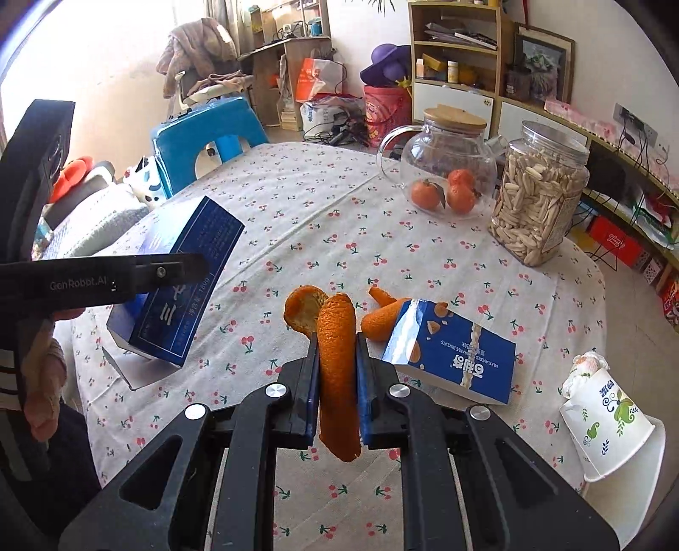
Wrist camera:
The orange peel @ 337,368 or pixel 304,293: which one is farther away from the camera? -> Pixel 304,293.
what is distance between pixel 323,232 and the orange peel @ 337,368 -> About 23.7 centimeters.
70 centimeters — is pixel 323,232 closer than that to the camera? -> Yes.
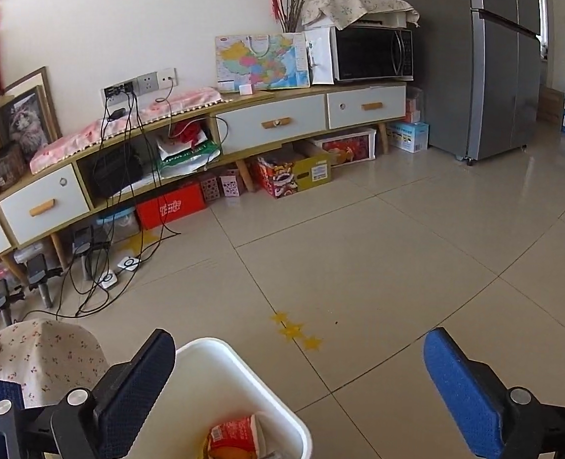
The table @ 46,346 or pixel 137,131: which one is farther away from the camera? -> Pixel 137,131.
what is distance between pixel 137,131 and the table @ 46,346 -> About 82.3 centimeters.
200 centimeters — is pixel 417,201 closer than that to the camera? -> Yes.
